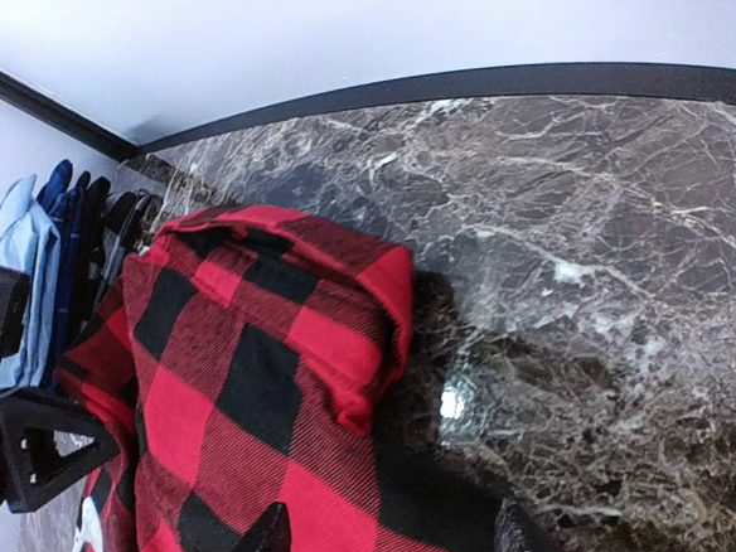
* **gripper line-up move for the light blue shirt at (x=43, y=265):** Left by 0.278 metres; up by 0.000 metres
